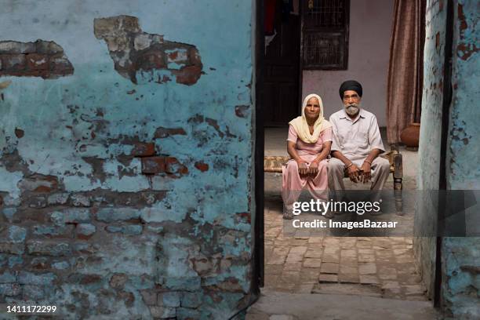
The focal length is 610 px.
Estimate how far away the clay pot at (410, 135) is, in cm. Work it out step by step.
Opposite edges: (411, 123), (411, 147)
Physical size: about 33.9 cm
Size in pixels = 147 - 123 = 24 px
Depth = focal length * physical size / size in pixels = 610 * 33.9 / 24 = 861.6 cm
